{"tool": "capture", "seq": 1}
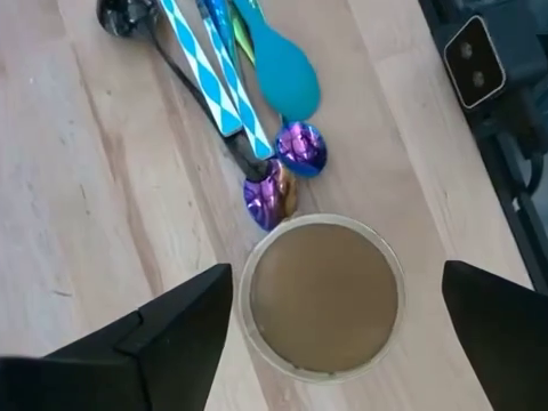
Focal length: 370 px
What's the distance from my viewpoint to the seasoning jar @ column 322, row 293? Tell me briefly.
About 4.7 in.
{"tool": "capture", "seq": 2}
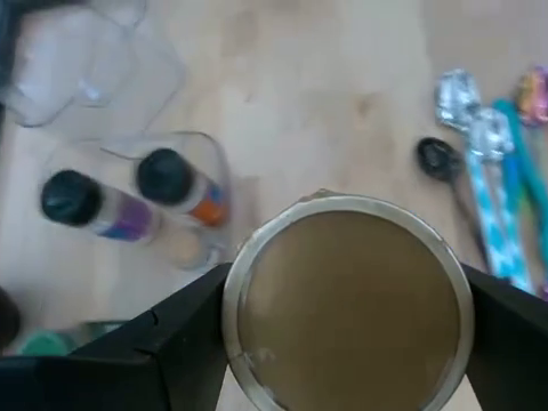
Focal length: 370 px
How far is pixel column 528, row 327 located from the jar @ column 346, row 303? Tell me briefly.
approx 1.4 in
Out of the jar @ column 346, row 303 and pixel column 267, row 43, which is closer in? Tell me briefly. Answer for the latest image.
That would be the jar @ column 346, row 303.
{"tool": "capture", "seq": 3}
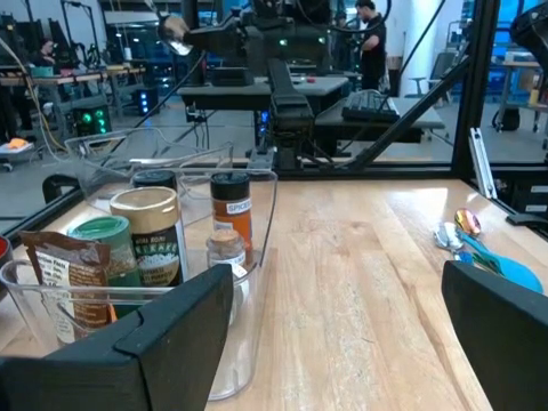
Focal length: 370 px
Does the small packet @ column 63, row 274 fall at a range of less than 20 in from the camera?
yes
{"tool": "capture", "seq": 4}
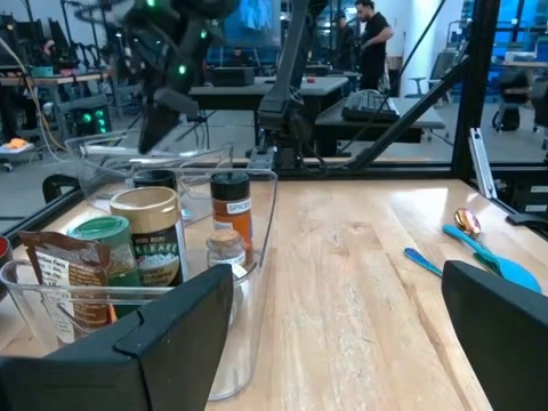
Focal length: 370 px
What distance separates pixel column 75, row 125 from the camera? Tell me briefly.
174.7 in from the camera.
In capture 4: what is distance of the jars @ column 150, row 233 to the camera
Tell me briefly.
Approximately 13.1 in.
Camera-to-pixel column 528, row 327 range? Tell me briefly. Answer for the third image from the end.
2.5 in from the camera.
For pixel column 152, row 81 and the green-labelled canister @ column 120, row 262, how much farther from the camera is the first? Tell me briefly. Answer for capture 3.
Looks like 193.6 in.
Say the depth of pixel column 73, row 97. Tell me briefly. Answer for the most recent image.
It's 184.0 in away.
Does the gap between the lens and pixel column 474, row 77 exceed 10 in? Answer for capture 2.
yes
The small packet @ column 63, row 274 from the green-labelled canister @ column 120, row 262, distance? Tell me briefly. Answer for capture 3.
It's about 1.7 in.
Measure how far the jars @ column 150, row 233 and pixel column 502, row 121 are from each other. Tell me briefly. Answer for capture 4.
It comes to 213.3 in.
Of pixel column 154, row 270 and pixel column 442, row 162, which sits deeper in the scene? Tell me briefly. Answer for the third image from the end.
My answer is pixel column 154, row 270.
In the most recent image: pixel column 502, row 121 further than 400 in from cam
no
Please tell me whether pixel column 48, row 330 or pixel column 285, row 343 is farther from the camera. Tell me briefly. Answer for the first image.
Pixel column 48, row 330, I'd say.
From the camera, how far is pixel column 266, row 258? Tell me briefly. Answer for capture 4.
About 18.4 in.
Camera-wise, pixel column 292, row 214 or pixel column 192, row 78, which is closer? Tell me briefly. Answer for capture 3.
It's pixel column 292, row 214.
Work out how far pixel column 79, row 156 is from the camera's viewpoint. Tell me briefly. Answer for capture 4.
24.6 in from the camera.
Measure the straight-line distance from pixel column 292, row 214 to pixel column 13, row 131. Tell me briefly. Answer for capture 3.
Approximately 169.2 in.
